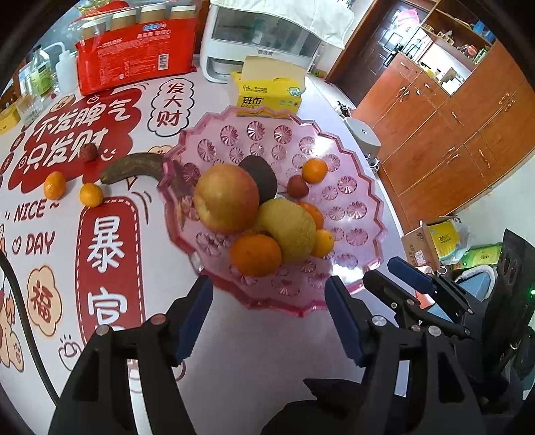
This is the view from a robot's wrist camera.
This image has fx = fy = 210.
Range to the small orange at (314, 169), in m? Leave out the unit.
0.27
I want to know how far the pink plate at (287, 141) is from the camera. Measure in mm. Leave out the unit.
294
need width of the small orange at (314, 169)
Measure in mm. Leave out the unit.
34
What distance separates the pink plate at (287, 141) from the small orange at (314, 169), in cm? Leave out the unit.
7
